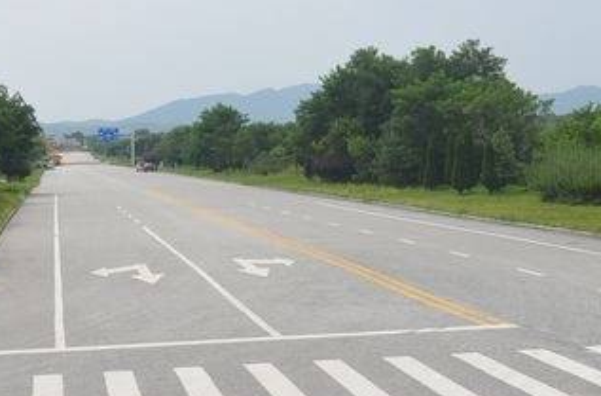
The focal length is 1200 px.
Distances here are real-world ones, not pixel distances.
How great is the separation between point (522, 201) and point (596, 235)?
20.2 meters

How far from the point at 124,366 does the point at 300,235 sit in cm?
2100

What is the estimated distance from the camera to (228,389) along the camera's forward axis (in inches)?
439

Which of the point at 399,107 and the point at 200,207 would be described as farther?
the point at 399,107

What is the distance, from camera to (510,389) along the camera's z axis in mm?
10698

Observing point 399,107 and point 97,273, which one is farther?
point 399,107

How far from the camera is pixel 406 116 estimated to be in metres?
74.7

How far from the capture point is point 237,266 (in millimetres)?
24873

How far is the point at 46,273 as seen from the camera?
970 inches

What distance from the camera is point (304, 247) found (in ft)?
96.6

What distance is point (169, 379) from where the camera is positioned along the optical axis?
11.8 metres

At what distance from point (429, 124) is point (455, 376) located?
207 feet

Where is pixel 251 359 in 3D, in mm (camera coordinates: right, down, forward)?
(-515, 1695, 12952)

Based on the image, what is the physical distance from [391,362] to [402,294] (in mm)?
6473

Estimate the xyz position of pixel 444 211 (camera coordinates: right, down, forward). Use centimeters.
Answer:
(565, 52, 4711)

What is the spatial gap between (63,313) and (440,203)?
116ft

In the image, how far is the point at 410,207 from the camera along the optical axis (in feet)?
172

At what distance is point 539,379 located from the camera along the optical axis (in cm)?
1111

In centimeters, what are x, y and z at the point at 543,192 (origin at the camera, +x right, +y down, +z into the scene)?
(1114, -25, 5498)

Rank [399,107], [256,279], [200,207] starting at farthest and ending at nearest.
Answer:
[399,107], [200,207], [256,279]

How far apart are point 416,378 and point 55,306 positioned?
893 centimetres

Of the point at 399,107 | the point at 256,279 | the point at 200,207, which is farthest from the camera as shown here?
the point at 399,107
